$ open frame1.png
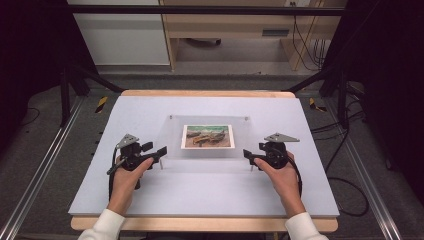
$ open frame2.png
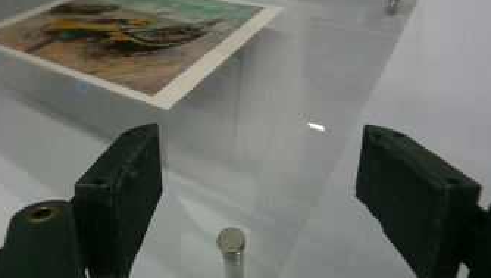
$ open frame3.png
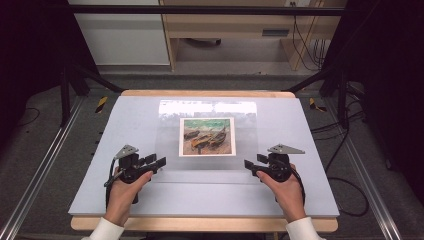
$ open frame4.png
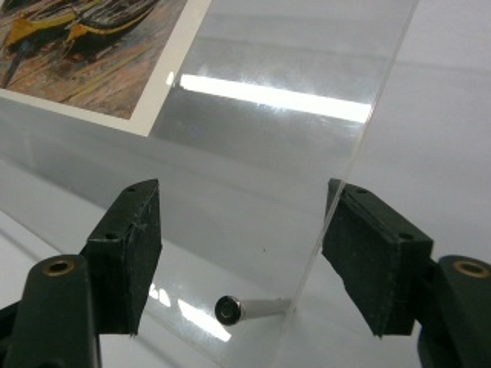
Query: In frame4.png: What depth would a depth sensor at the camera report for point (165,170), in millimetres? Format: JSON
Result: {"estimate_mm": 212}
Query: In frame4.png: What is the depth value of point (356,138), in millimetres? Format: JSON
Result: {"estimate_mm": 200}
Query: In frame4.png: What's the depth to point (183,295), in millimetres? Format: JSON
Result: {"estimate_mm": 160}
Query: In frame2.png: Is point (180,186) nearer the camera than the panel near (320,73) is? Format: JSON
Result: {"estimate": true}
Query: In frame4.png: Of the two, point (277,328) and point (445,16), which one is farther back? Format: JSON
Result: {"estimate": "point (445,16)"}
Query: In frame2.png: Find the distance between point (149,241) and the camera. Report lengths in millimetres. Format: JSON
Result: {"estimate_mm": 163}
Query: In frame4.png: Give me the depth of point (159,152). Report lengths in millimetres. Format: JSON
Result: {"estimate_mm": 223}
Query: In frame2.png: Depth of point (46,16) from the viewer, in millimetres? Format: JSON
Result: {"estimate_mm": 215}
